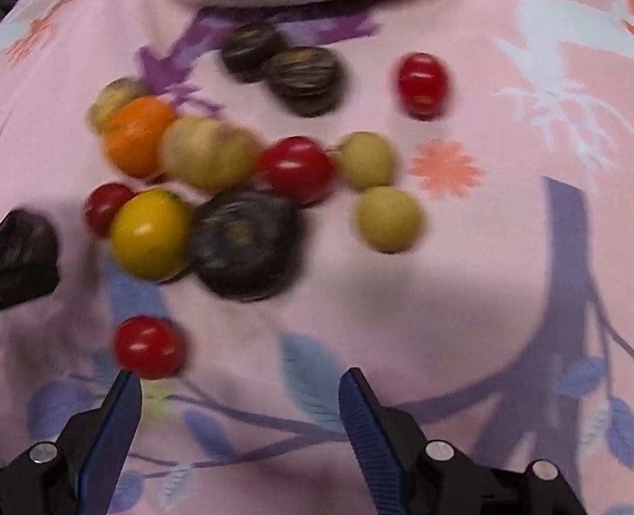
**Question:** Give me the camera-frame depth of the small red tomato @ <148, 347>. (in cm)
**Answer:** 14 cm

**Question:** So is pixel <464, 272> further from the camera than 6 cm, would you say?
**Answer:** Yes

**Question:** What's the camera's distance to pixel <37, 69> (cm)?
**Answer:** 26 cm

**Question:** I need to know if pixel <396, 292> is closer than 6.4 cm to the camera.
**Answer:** No

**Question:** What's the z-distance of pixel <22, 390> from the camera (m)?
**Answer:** 0.16 m

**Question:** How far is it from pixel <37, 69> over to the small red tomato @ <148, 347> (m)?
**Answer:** 0.32 m

